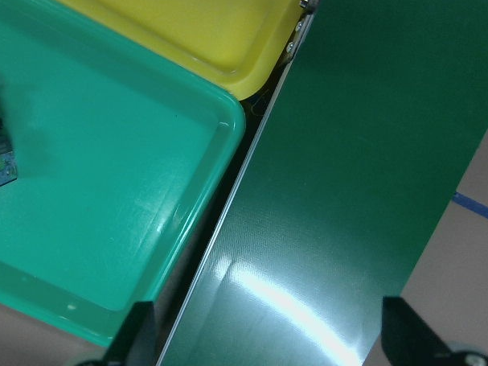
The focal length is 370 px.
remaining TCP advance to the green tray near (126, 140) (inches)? 6.7 inches along the approach axis.
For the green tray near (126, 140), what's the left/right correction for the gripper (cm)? Around 10.8 centimetres to the left.
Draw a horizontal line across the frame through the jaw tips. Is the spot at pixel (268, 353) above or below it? In the frame, the spot at pixel (268, 353) is below the jaw tips.
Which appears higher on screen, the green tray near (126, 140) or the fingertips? The green tray near (126, 140) is higher in the image.
